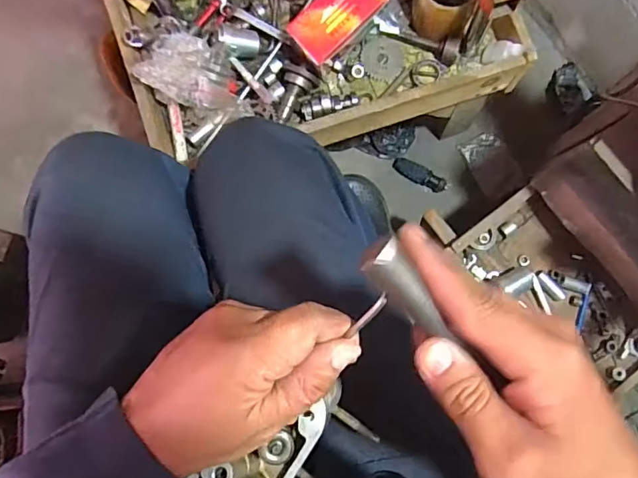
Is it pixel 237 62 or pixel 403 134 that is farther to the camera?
pixel 403 134

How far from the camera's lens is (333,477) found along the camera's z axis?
1.107 feet

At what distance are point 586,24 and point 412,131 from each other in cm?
37.5

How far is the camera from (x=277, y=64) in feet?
2.267

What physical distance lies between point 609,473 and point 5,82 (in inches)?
45.11

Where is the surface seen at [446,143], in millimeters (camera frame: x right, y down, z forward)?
(259, -193, 955)

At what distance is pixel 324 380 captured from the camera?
0.240 m

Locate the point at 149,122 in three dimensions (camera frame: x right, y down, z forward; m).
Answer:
(-0.218, -0.152, 0.658)

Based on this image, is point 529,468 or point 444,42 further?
point 444,42

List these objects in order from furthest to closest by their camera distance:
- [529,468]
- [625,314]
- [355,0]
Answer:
[625,314]
[355,0]
[529,468]

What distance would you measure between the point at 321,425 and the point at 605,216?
0.518 m

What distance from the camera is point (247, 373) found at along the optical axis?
9.00 inches

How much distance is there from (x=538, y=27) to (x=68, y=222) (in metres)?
0.939

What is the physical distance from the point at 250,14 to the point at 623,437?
0.666m

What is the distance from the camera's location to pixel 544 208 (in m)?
0.731

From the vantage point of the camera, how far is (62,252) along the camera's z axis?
0.388m

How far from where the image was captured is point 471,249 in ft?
2.378

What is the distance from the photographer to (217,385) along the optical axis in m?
0.230

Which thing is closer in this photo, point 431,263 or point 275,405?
point 431,263

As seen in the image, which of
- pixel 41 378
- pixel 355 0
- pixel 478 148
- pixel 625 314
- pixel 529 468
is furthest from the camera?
pixel 478 148

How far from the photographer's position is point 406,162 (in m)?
0.926

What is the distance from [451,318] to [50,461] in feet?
0.661

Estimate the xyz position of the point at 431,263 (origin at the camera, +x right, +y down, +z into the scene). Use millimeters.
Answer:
(51, 11, 212)
